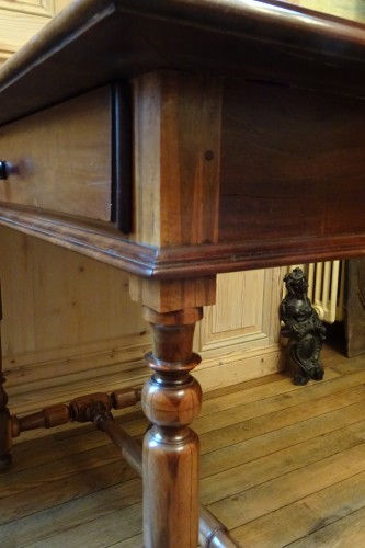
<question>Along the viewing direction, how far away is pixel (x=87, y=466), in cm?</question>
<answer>Approximately 214.6 cm.</answer>
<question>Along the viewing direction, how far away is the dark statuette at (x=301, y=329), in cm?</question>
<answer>Approximately 267.3 cm.</answer>
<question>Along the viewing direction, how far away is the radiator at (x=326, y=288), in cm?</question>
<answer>Approximately 292.6 cm.</answer>
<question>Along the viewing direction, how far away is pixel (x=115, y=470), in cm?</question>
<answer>Approximately 213.1 cm.</answer>
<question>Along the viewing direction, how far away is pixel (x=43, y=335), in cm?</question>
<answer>Approximately 227.3 cm.</answer>
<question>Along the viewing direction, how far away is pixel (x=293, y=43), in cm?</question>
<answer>Approximately 131.9 cm.</answer>
